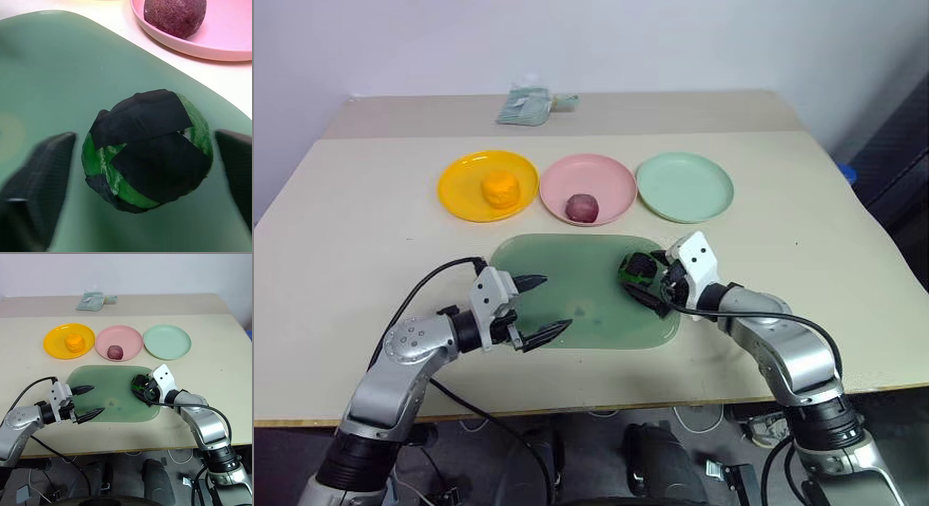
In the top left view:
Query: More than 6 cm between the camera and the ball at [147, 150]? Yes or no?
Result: yes
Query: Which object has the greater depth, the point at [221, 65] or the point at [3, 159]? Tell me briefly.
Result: Probably the point at [221, 65].
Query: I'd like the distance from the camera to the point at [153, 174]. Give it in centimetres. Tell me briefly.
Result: Somewhere near 7.7 cm.
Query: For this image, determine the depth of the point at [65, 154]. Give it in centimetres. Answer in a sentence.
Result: That's 8.6 cm.
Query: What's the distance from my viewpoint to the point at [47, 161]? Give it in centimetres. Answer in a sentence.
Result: The point at [47, 161] sits about 6.7 cm away.
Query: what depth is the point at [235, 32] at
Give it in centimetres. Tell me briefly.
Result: Maybe 22.4 cm.
